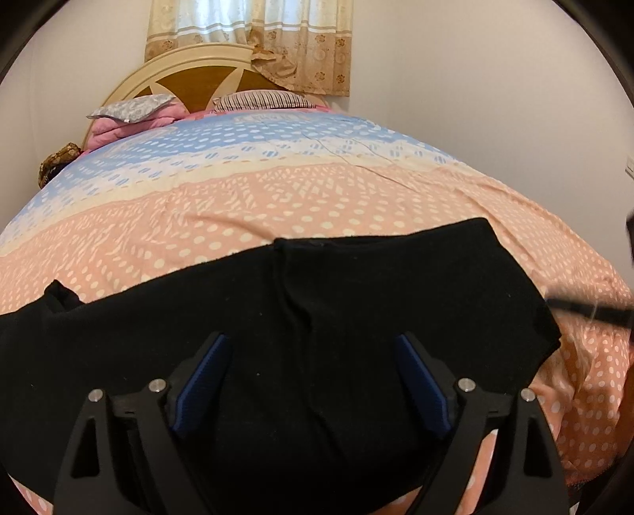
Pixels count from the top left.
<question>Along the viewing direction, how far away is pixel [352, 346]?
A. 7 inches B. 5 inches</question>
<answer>B. 5 inches</answer>
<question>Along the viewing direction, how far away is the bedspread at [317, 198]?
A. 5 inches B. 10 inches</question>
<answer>B. 10 inches</answer>
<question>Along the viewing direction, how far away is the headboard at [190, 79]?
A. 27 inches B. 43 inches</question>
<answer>B. 43 inches</answer>
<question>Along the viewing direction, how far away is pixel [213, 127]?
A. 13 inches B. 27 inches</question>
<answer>B. 27 inches</answer>
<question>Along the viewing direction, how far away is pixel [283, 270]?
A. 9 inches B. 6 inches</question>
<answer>B. 6 inches</answer>
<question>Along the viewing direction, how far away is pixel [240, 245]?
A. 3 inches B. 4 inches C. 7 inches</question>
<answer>C. 7 inches</answer>
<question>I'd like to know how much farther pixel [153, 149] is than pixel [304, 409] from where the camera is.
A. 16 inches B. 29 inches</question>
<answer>A. 16 inches</answer>
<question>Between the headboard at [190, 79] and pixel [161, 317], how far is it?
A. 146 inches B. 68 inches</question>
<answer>B. 68 inches</answer>
